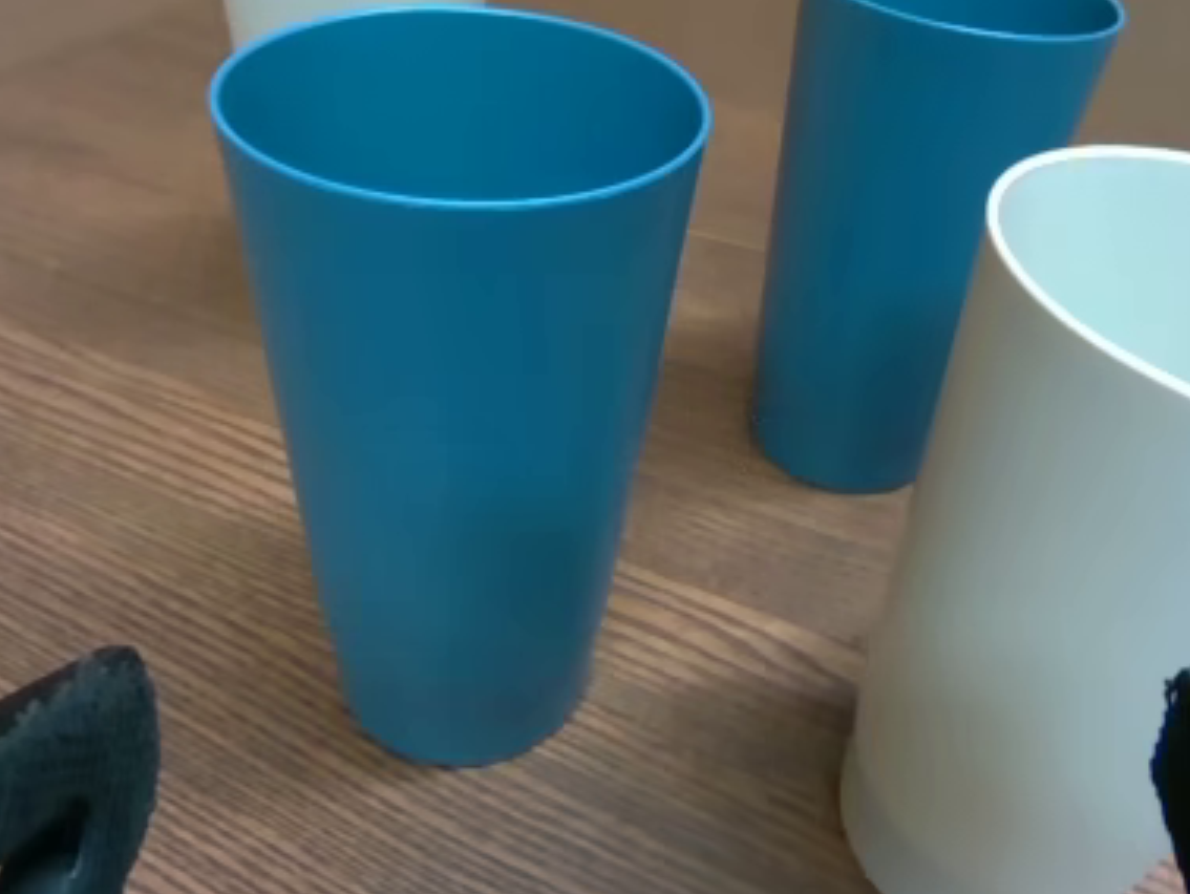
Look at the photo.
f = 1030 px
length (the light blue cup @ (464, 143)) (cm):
16.3
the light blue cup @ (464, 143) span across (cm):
7.4
